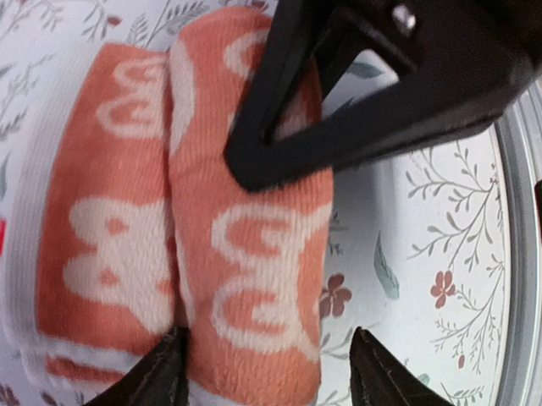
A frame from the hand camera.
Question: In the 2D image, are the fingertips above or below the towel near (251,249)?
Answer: below

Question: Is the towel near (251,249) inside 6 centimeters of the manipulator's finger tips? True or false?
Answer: true

